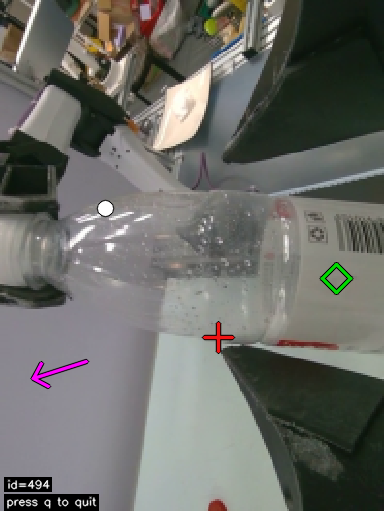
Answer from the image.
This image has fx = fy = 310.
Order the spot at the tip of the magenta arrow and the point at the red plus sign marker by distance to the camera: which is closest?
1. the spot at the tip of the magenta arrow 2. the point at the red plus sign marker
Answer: 2.
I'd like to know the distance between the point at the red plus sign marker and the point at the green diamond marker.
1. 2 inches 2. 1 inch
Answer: 1.
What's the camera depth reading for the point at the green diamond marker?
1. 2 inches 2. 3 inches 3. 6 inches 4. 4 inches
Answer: 4.
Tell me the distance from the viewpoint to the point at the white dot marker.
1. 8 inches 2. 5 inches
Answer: 2.
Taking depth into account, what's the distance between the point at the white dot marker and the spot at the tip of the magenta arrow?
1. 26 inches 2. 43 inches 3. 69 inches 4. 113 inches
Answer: 1.
